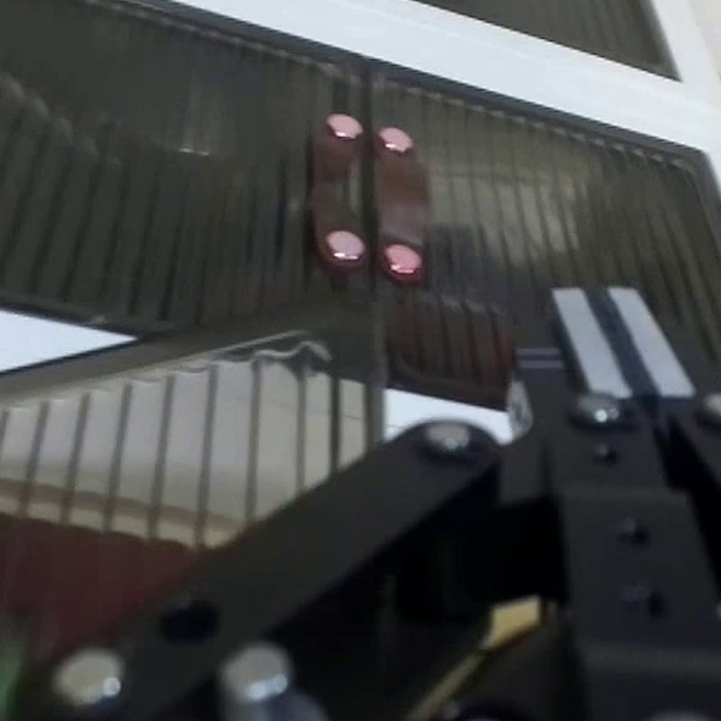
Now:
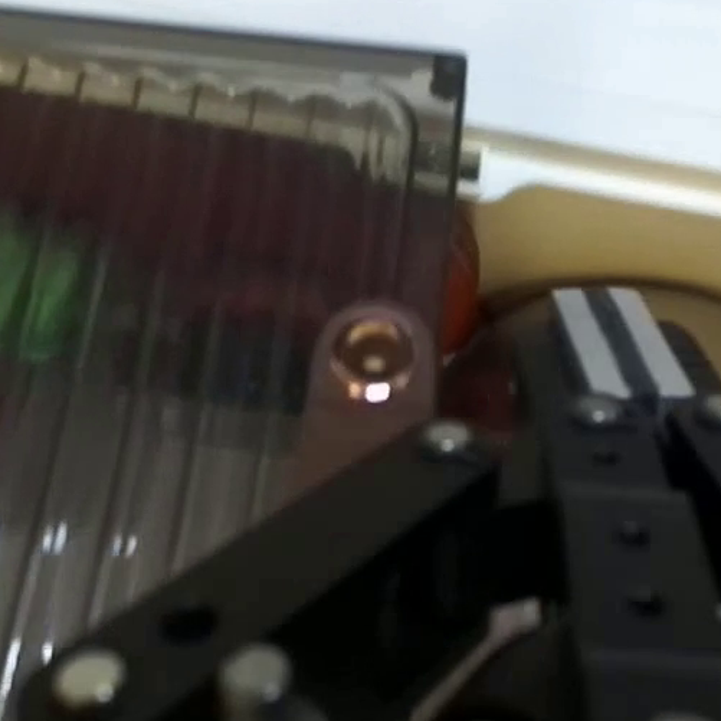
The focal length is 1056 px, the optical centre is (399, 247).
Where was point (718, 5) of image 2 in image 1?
hidden
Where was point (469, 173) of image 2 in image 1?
hidden
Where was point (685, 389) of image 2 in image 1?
on the gripper
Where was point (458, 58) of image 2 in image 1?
hidden
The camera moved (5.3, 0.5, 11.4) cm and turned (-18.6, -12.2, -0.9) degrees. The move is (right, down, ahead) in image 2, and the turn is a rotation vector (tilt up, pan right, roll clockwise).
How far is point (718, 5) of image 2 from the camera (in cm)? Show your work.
In image 1: hidden, so can't triangulate
Estimated depth ~ 26.0 cm
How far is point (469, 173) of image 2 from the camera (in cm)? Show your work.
In image 1: hidden, so can't triangulate
Estimated depth ~ 24.4 cm
